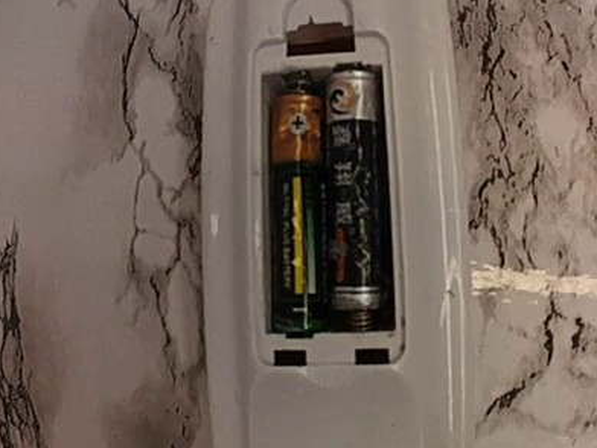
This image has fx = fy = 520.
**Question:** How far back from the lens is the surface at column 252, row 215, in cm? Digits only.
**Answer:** 8.8

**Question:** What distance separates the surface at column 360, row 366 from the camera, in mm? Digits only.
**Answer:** 81

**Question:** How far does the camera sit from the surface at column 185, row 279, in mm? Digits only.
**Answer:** 120

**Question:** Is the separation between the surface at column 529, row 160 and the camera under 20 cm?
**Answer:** yes

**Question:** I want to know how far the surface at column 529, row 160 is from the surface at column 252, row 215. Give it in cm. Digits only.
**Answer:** 6.2

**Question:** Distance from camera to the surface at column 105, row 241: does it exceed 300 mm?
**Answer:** no

